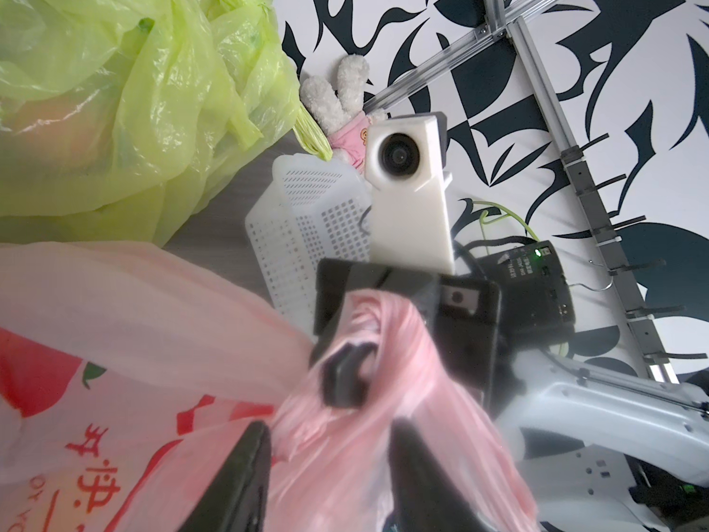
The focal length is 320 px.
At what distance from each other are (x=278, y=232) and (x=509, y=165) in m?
0.593

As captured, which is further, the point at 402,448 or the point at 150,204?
the point at 150,204

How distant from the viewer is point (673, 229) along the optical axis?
24.38 inches

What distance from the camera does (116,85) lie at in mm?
148

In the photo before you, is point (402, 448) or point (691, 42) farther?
point (691, 42)

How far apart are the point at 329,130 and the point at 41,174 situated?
0.606m

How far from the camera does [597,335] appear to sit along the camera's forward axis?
67.9cm

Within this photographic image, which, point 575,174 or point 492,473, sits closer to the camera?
point 492,473

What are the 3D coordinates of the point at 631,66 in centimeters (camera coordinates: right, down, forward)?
(51.2, -34.9, 63.7)

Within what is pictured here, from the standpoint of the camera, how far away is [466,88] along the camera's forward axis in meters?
0.770

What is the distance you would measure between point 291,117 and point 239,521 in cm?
33.4

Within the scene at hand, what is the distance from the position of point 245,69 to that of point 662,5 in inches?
30.70

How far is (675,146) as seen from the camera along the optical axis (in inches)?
24.24

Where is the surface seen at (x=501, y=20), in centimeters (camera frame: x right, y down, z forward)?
(30.8, -48.6, 69.5)

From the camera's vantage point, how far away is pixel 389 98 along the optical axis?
82.3cm

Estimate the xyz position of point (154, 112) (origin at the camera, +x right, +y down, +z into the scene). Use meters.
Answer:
(-0.111, -0.080, 0.165)

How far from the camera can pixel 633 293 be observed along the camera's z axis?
639mm

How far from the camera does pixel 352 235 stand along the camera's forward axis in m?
0.590

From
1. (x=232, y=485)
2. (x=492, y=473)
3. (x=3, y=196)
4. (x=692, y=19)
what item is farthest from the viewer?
(x=692, y=19)

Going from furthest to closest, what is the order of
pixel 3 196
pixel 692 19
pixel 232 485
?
pixel 692 19 > pixel 3 196 > pixel 232 485

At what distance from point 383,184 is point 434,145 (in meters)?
0.029

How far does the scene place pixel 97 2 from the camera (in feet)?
0.402

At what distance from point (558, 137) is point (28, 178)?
2.672 ft
